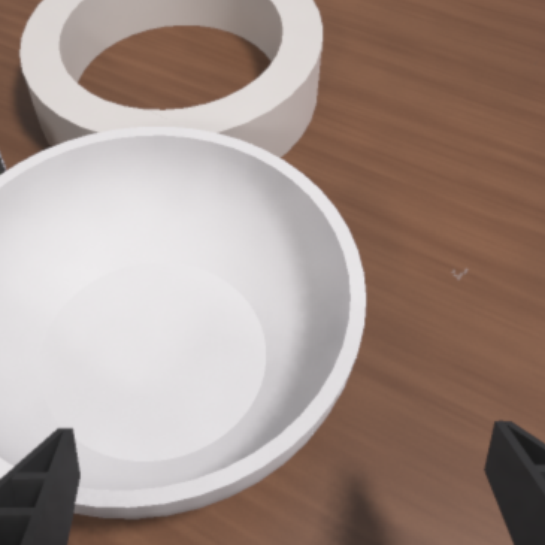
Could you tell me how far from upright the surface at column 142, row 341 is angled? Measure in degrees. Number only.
90
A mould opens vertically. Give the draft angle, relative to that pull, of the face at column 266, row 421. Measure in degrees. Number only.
48
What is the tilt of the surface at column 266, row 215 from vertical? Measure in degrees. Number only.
25
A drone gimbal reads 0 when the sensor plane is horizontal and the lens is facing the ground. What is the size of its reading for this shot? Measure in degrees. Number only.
36
